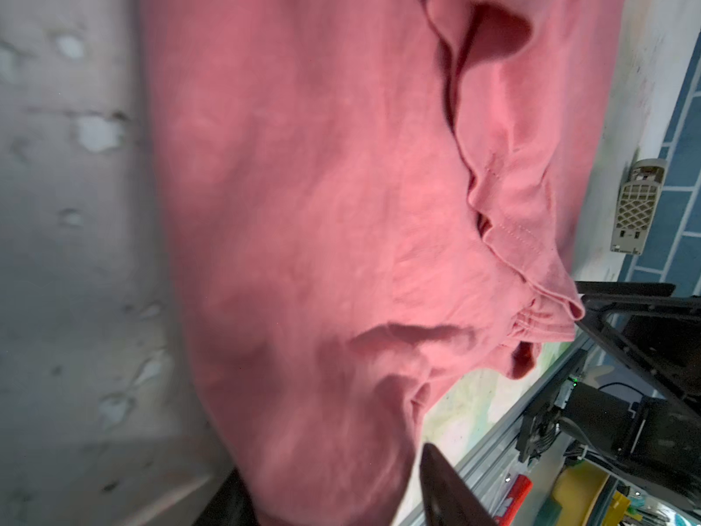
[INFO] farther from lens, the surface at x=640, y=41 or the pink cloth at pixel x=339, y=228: The surface at x=640, y=41
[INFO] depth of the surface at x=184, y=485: 7.7 cm
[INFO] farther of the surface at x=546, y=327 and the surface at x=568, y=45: The surface at x=546, y=327
